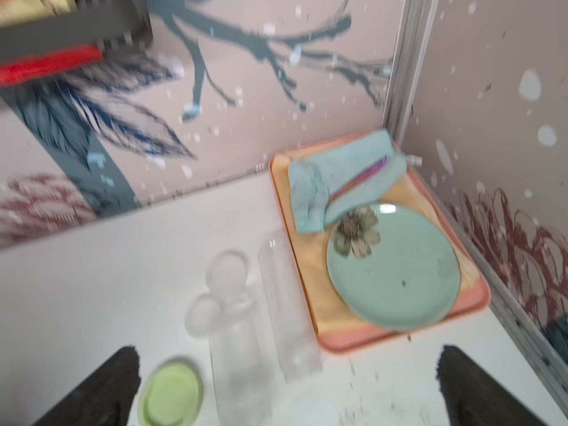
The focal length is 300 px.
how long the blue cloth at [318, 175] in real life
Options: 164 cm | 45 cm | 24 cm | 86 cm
24 cm
